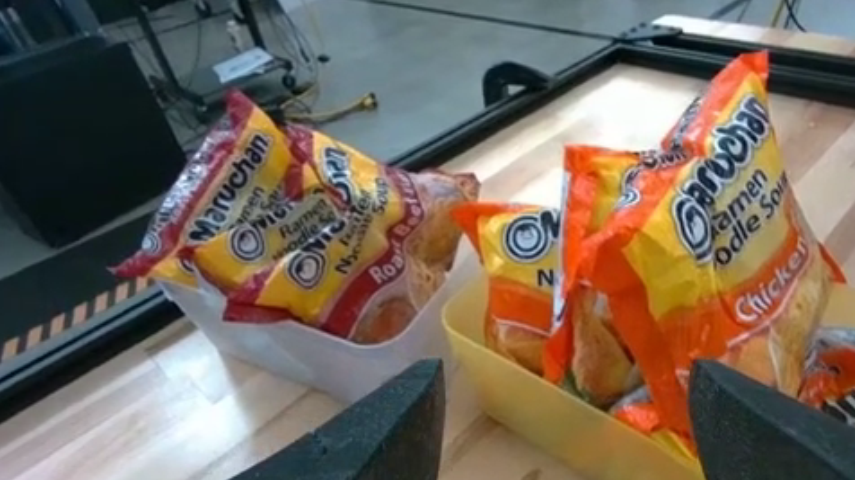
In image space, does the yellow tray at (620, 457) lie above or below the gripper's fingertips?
Below
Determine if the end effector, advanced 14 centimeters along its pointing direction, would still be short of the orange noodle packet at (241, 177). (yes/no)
Yes
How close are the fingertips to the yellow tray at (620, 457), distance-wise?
About 14.4 centimeters
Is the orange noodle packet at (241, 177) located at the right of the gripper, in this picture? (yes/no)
No
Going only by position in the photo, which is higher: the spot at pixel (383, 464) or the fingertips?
The fingertips
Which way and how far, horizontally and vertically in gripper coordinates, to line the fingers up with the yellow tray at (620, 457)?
3.3 centimeters right, then 9.4 centimeters down
